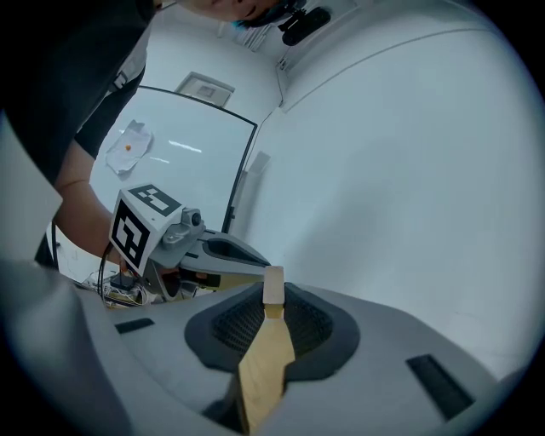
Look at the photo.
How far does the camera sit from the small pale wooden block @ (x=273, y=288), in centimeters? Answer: 10.1 cm
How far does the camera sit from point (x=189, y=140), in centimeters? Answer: 56.9 cm
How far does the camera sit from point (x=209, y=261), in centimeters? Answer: 13.0 cm
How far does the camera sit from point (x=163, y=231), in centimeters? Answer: 10.7 cm
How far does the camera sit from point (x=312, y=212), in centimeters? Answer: 49.7 cm
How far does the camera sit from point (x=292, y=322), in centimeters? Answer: 8.8 cm
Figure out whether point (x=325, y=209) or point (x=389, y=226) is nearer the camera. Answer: point (x=389, y=226)
